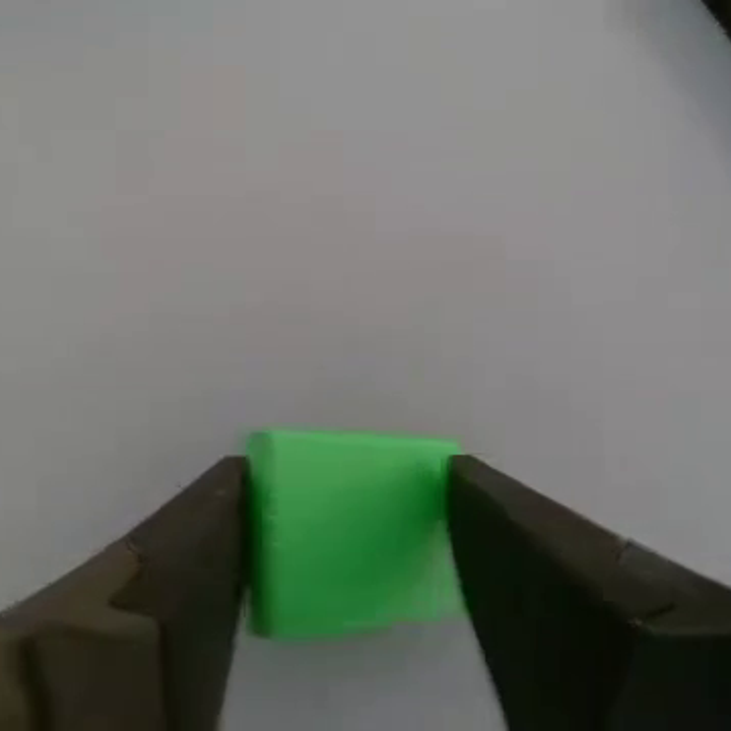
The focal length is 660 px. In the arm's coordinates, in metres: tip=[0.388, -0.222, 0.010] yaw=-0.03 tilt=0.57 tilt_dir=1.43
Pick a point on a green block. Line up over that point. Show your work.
Green block: at (352, 530)
Going straight down, the gripper lands at: (343, 480)
Error right in the image ~ -0.001 m
Error up in the image ~ -0.008 m
Image right, in the arm's axes = (cos(yaw), sin(yaw)) = (cos(-0.03), sin(-0.03)) = (1.000, -0.030)
Image up, in the arm's axes = (-sin(yaw), cos(yaw)) = (0.030, 1.000)
Move = error right * image right + error up * image up = -0.001 * (1.000, -0.030) + (-0.008) * (0.030, 1.000) = (-0.001, -0.008) m
Goal = tip + move = (0.388, -0.222) + (-0.001, -0.008) = (0.387, -0.230) m
Distance to move = sqrt((-0.001)**2 + (-0.008)**2) = 0.008 m
Lined up before the move (within 0.02 m)? 0.008 < 0.02, so yes
